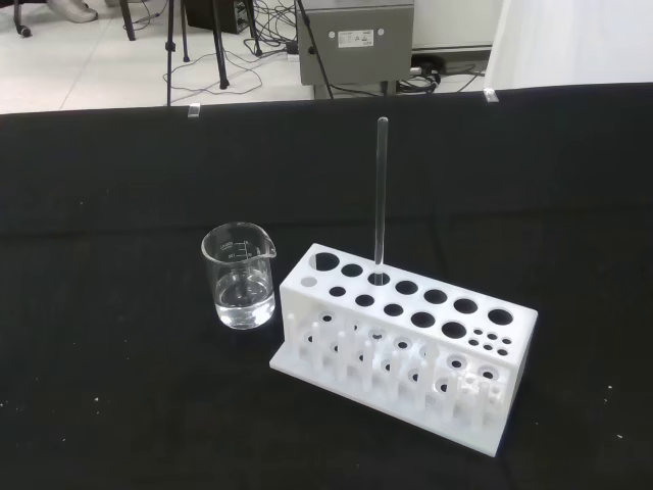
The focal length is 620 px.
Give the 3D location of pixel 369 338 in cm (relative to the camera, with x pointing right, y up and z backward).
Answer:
(3.7, -8.6, -57.9)

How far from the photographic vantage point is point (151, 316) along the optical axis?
2.269 ft

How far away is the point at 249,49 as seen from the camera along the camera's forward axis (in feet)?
10.110

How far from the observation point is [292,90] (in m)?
2.745

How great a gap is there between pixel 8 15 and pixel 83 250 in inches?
131.45

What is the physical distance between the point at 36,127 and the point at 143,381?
592 millimetres

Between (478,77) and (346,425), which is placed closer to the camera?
(346,425)

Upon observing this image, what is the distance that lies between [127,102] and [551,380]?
2429 mm

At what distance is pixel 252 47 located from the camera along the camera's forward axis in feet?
10.171

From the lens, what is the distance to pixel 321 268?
65.2 cm

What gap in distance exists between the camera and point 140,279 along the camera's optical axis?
0.739 metres

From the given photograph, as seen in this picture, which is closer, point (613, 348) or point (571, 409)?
point (571, 409)

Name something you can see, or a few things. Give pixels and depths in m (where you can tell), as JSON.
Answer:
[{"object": "thin clear glass rod", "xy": [380, 199]}, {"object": "white test tube rack", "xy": [403, 342], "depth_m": 0.558}, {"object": "grey box", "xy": [356, 39], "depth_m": 2.454}, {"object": "small glass beaker", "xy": [242, 277]}]

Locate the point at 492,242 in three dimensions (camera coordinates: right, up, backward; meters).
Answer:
(0.202, 0.005, -0.776)

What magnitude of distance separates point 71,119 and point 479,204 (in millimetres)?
674

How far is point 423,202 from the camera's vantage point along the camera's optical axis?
84.3 centimetres

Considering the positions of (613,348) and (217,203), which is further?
(217,203)

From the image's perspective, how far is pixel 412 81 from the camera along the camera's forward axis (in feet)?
9.297
